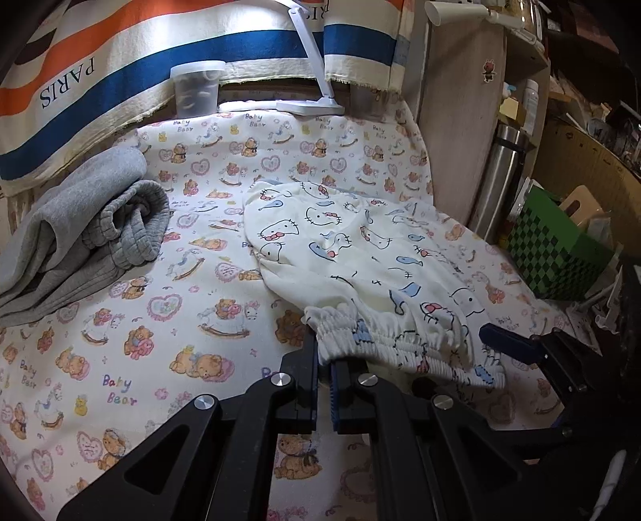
the point at [323, 334] z distance from camera: 0.104 metres
the point at [214, 270] z distance from camera: 0.224 metres
the steel flask at [496, 176] z distance from camera: 0.330 metres
the bear-print sheet at [120, 320] z distance from camera: 0.165 metres
the point at [347, 308] z distance from camera: 0.121 metres
